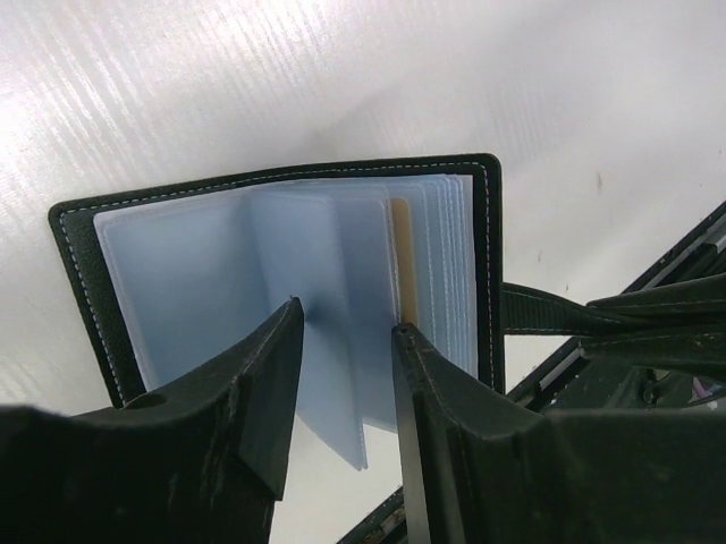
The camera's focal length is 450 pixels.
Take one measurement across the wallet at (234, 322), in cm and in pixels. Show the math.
Real size ≈ 13.5 cm
Edge pixels: (88, 333), (498, 305)
Apparent size = √((498 − 88)² + (333 − 305)²) = 411 px
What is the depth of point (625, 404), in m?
0.34
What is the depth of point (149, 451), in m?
0.04
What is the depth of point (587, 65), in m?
0.24
